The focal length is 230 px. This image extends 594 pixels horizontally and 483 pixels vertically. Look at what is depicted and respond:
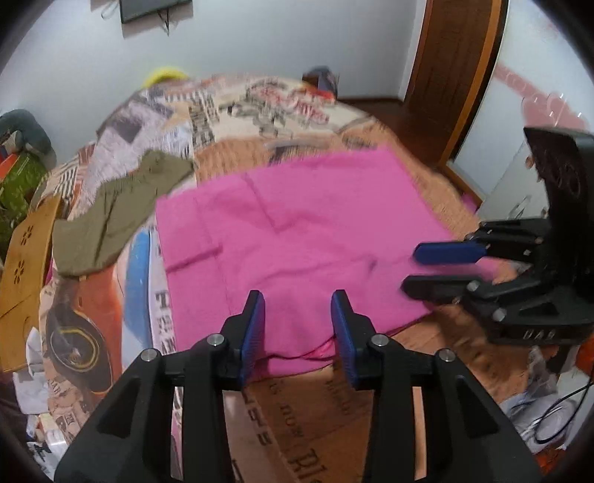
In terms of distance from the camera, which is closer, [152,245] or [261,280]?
[261,280]

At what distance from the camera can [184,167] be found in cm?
31.0

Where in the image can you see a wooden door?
(453,67)

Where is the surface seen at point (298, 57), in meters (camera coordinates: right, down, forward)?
(0.001, -1.280, 1.229)

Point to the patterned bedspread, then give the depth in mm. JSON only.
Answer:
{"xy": [260, 108], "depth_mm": 476}

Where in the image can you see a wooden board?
(22, 268)

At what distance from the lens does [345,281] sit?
0.154m

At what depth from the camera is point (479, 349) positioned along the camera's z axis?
0.117 m

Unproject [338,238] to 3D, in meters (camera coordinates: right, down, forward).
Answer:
(0.033, -0.001, 0.189)

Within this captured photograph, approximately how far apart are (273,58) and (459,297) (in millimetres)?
1660

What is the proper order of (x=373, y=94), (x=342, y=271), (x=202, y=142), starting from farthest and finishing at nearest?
1. (x=373, y=94)
2. (x=202, y=142)
3. (x=342, y=271)

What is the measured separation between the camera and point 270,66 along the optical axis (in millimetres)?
1208

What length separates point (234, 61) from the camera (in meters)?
1.075

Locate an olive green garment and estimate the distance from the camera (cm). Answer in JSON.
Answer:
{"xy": [119, 208], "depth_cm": 31.6}

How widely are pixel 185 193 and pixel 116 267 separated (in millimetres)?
157

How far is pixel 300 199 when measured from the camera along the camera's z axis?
0.216m

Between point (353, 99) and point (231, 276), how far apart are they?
210.2 cm

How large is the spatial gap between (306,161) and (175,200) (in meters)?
0.169

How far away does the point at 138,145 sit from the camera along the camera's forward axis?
0.421 metres

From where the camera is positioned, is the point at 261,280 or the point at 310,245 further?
the point at 310,245

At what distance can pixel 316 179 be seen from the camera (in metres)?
0.255
